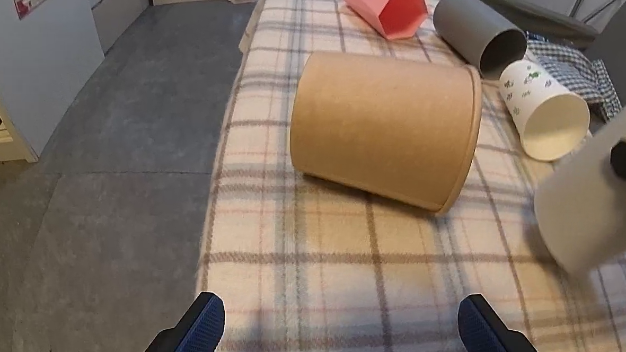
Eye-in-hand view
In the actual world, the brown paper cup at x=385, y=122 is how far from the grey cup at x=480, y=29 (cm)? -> 23.1 cm.
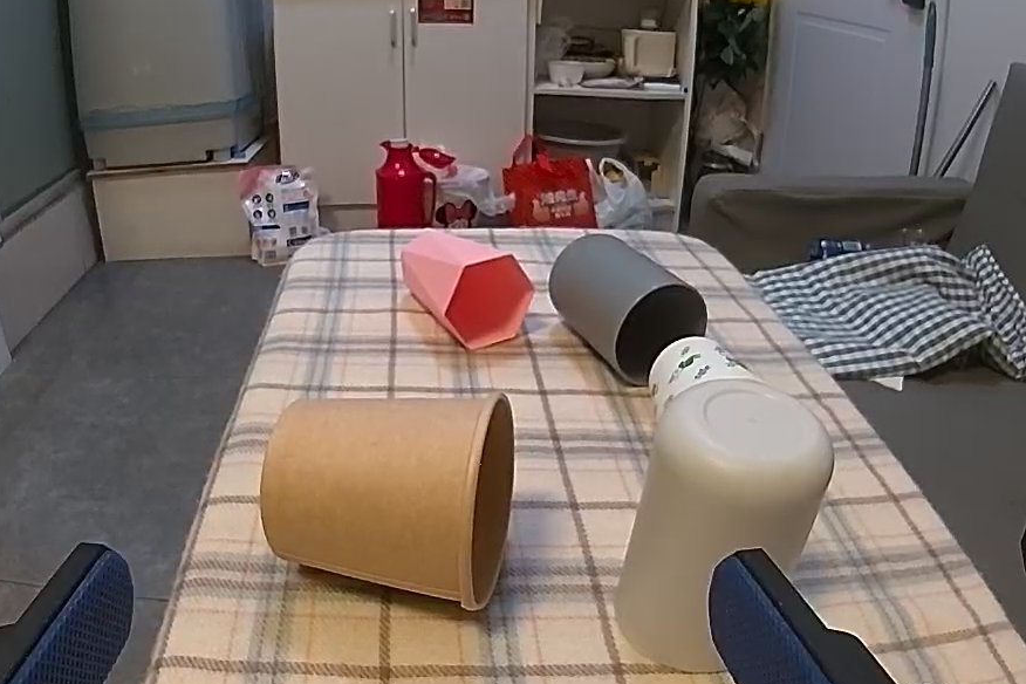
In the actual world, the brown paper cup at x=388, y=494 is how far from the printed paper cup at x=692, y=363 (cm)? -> 18.9 cm.
